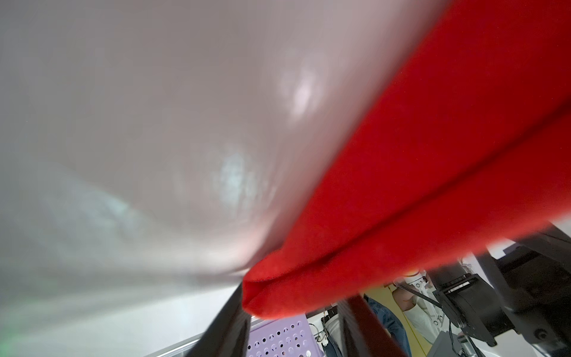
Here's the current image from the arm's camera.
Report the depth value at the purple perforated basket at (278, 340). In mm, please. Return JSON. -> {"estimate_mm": 395}
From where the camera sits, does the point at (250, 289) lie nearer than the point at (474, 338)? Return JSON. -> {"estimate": true}
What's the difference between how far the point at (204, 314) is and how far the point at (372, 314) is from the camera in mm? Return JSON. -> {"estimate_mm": 69}
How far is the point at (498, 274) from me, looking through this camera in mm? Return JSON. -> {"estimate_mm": 170}
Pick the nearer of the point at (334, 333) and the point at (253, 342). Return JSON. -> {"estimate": "point at (253, 342)"}
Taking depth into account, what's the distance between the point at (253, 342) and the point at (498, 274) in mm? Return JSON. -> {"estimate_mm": 393}
